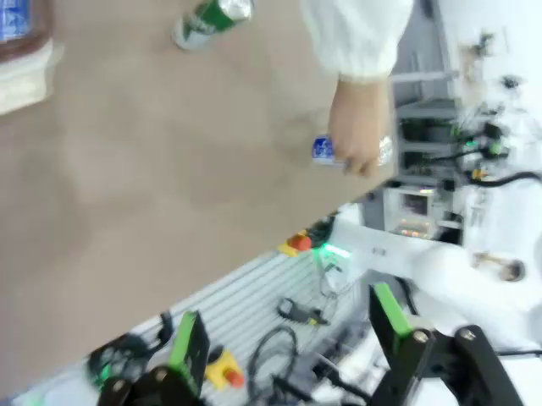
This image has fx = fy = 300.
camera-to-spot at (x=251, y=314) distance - 80 cm
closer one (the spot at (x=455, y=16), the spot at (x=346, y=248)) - the spot at (x=346, y=248)
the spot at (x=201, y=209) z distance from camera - 48 cm
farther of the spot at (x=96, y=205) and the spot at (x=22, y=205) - the spot at (x=96, y=205)
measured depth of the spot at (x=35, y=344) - 31 cm
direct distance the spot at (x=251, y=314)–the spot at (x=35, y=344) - 56 cm
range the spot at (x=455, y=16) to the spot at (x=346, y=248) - 413 cm
